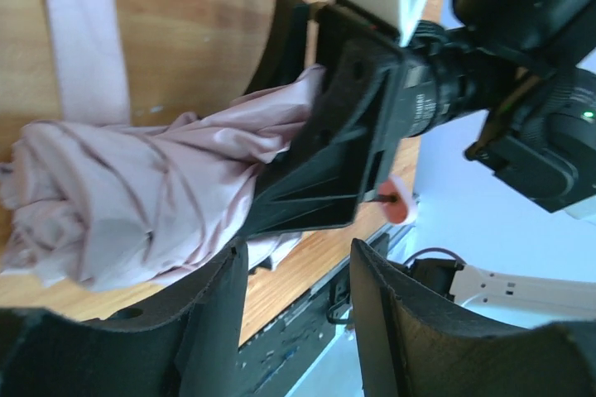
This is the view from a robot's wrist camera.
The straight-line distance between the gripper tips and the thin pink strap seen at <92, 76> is 4.8 inches.
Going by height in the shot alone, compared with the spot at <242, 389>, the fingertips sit higher.
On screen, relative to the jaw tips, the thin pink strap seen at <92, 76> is higher.
